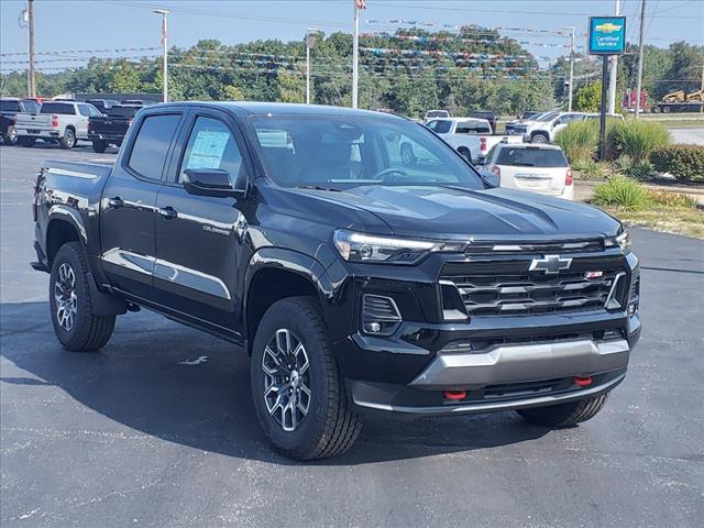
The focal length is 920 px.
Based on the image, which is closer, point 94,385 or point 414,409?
point 414,409

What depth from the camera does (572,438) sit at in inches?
215

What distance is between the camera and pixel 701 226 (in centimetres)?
1669

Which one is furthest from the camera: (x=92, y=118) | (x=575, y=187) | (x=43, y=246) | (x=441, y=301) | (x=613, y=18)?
(x=92, y=118)

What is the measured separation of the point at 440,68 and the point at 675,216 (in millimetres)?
53095

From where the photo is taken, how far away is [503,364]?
14.2 feet

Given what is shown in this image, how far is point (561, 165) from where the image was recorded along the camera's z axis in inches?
708

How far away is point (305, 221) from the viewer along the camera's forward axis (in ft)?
15.9

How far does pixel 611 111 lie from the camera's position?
38.6m

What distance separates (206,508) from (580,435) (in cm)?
237

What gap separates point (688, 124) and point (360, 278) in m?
59.0

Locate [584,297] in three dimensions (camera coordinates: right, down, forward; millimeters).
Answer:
(1196, 172, 4715)

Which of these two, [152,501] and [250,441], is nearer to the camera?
[152,501]

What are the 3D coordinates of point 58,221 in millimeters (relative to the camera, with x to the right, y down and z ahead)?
(-2411, -348, 7543)

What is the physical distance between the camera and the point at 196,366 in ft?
23.0

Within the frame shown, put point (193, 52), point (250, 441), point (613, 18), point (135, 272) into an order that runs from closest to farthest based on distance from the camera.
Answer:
point (250, 441), point (135, 272), point (613, 18), point (193, 52)

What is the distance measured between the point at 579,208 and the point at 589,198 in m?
16.3

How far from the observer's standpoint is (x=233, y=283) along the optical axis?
17.7 ft

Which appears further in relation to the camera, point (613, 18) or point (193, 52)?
point (193, 52)

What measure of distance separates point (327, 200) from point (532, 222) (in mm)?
1080

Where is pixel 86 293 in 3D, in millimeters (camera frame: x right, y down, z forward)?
(-2047, 225, 7066)

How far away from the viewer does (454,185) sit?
19.3 feet

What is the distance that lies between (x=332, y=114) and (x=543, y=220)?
6.56ft
